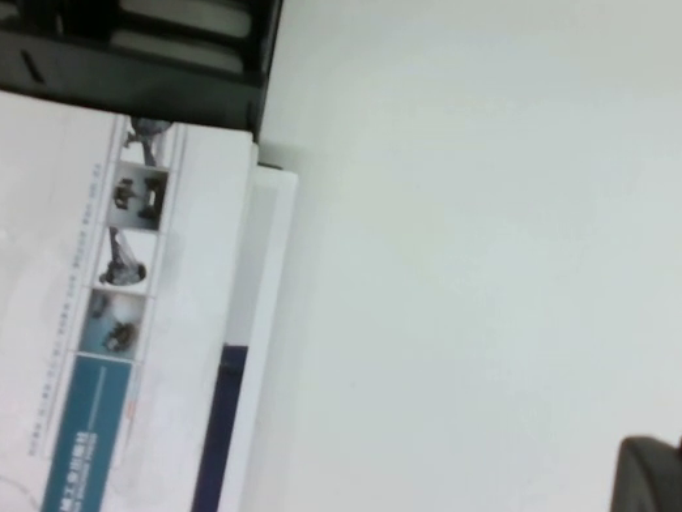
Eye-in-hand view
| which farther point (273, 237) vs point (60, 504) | point (273, 237) |
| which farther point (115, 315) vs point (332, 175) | point (332, 175) |
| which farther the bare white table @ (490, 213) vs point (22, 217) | bare white table @ (490, 213) |
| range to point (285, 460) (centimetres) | 35 |
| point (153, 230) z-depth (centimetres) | 32 |
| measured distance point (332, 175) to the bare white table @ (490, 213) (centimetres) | 8 |
